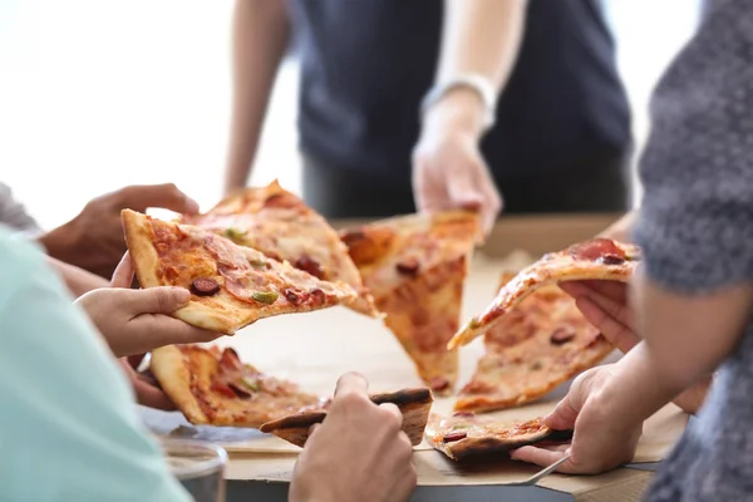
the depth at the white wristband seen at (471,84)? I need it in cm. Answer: Approximately 163.3 centimeters.
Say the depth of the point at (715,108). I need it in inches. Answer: Approximately 31.5 inches.
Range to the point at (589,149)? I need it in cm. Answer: Approximately 189.0 centimeters.
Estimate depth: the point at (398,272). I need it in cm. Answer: Approximately 141.6 centimeters.
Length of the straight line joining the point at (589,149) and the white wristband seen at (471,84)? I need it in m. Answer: Approximately 0.297 meters.
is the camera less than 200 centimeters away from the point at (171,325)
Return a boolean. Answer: True
